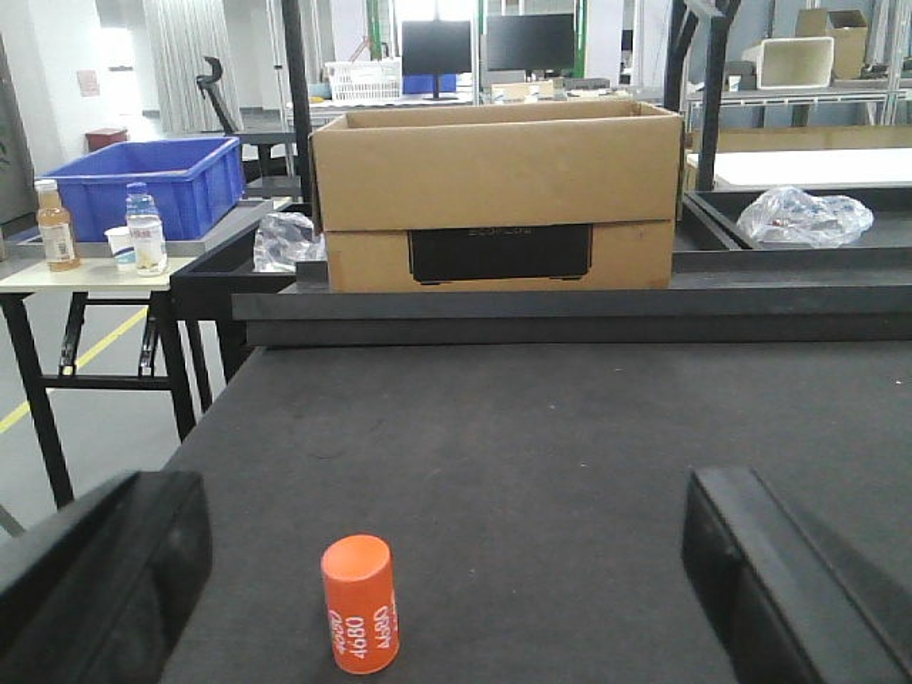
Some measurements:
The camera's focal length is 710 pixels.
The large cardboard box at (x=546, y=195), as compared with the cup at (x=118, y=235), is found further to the right in the image.
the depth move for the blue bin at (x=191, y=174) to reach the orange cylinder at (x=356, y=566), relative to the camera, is closer
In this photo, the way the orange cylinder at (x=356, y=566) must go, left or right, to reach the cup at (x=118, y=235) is left.
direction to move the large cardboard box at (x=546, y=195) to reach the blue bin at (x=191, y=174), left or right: left
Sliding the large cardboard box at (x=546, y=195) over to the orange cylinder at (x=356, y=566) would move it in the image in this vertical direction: down.
